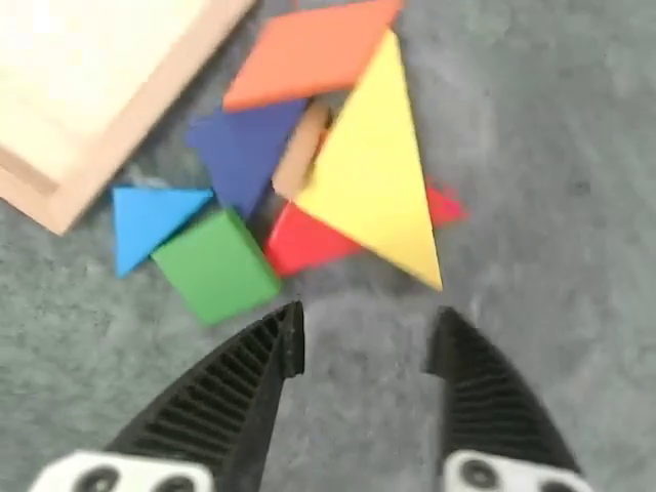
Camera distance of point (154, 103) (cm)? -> around 16.2 cm
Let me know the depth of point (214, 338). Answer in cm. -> around 19.6 cm
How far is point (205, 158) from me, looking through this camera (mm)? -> around 170 mm
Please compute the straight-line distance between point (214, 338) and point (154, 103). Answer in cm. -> around 9.6 cm
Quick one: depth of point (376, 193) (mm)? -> around 181 mm
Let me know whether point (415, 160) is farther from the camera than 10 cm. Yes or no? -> yes
